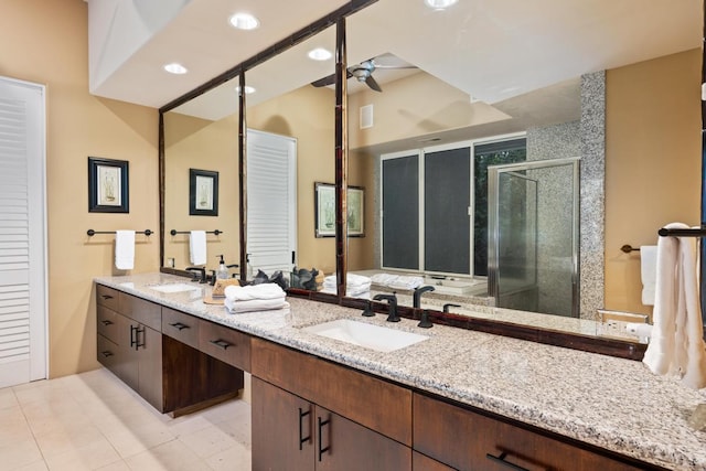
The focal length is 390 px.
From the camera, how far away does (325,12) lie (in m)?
2.11

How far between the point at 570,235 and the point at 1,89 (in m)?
3.85

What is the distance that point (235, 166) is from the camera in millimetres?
3053

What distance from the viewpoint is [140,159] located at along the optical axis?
3607 mm

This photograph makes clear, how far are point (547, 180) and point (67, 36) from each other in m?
3.79

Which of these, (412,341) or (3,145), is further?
(3,145)

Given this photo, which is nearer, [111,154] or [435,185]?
[435,185]

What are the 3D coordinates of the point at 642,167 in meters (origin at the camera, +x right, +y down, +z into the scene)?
(0.91, -0.21, 1.23)

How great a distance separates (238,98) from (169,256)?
5.45 ft

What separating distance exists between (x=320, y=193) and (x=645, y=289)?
64.2 inches

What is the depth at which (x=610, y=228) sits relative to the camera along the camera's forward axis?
50.8 inches

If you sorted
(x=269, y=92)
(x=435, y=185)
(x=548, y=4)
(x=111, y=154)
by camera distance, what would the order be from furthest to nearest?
(x=111, y=154)
(x=269, y=92)
(x=435, y=185)
(x=548, y=4)

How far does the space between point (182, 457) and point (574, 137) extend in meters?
2.43

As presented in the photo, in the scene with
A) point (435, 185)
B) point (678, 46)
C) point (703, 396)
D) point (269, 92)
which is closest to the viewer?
point (703, 396)

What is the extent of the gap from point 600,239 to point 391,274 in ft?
3.19

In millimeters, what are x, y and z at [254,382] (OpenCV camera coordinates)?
(-422, 627, 1681)

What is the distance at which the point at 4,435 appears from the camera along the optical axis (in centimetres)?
234

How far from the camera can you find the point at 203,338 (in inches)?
80.1

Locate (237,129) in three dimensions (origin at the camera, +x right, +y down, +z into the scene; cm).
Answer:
(-87, -80, 297)

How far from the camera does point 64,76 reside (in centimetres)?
319

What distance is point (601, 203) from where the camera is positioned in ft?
4.29

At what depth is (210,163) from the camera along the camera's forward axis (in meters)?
3.31
